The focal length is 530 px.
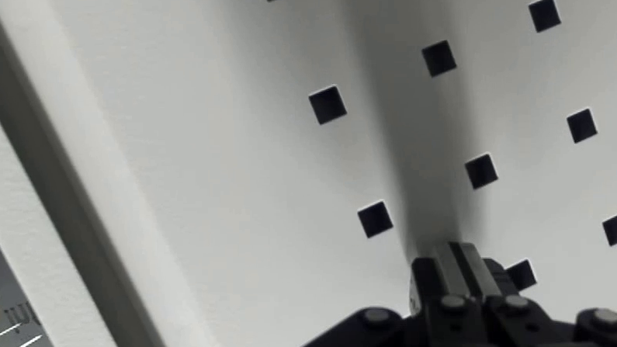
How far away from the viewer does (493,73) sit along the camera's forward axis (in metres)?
0.18

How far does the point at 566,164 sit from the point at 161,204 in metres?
0.14

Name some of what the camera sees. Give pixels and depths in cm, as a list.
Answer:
- swung-out cabinet door (519, 90): 18.5 cm

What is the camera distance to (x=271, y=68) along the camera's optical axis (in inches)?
7.08

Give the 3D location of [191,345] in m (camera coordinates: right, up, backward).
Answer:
(-0.040, -0.060, -0.184)

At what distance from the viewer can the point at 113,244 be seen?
0.595ft

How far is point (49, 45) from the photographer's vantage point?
0.18 metres

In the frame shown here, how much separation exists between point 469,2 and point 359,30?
0.129 ft

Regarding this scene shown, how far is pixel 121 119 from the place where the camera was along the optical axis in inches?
7.04

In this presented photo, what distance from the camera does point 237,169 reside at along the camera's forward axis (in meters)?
0.18

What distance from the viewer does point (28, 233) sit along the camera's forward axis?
0.575 feet

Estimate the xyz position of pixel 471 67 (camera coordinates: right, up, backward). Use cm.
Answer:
(5.7, 3.6, -18.3)

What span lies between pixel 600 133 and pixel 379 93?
0.272 ft

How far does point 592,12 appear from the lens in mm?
185

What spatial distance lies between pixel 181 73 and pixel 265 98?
0.090 feet
